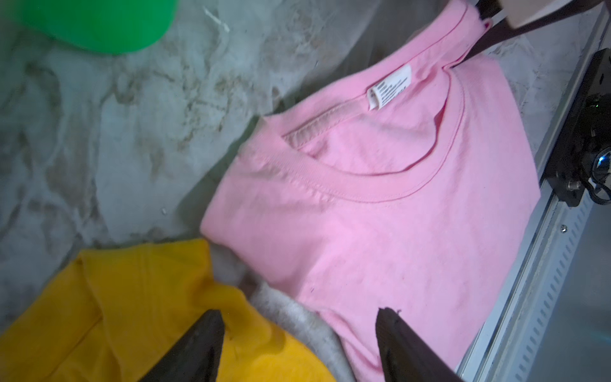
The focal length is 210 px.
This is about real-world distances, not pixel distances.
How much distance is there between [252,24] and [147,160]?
3.94 inches

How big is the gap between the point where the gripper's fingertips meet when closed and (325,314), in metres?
0.052

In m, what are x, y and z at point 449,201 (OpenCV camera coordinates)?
(0.124, 0.004, 0.181)

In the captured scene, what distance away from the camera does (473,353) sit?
21.9cm

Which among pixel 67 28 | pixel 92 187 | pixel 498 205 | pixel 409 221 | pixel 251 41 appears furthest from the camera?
pixel 498 205

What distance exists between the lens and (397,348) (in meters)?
0.074

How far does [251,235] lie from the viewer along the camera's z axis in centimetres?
12.5

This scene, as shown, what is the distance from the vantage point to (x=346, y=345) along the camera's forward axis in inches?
5.95

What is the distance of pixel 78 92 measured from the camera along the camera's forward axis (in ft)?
0.348

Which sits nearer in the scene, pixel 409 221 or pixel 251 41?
pixel 251 41

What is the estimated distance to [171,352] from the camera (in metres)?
0.067

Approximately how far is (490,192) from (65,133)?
312mm

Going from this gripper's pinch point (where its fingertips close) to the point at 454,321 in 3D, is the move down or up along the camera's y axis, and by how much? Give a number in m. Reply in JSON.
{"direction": "down", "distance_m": 0.059}

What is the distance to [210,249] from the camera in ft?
0.421

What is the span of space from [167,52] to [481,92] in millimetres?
249

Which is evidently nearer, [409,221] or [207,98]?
[207,98]

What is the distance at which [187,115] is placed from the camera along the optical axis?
12.3 centimetres

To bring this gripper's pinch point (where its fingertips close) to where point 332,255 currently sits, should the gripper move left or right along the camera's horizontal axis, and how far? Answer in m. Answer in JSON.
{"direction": "right", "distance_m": 0.019}

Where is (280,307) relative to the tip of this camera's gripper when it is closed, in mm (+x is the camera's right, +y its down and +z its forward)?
(-14, 19, 48)

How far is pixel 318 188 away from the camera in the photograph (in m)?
0.132

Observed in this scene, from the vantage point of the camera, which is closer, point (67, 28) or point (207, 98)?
point (67, 28)

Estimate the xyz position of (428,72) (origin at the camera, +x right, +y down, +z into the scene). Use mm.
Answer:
(95, -88, 162)

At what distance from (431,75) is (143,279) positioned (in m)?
0.222

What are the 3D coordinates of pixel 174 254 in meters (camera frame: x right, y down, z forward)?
(-0.065, 0.027, 0.108)

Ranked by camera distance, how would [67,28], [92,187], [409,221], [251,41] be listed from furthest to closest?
[409,221] > [251,41] > [92,187] > [67,28]

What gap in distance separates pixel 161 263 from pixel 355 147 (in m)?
0.126

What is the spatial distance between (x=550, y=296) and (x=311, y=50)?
389 mm
